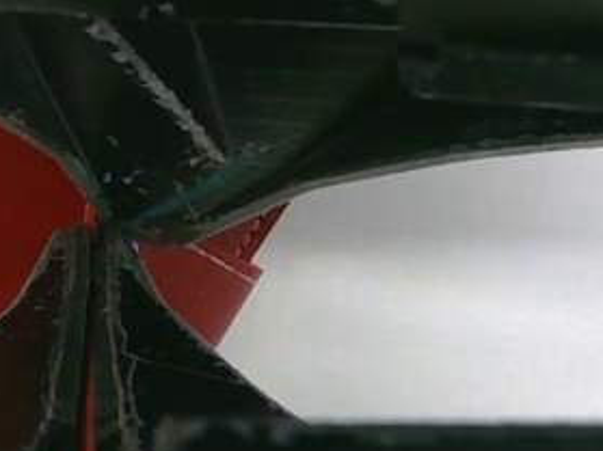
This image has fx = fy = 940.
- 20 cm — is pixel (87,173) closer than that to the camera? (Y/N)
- Y.
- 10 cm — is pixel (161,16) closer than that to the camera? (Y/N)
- Y.
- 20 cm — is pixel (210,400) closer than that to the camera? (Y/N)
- Y.
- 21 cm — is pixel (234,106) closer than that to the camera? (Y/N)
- Y.
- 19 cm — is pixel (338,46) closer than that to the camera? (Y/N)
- Y.
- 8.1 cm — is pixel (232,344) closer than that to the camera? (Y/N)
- N.
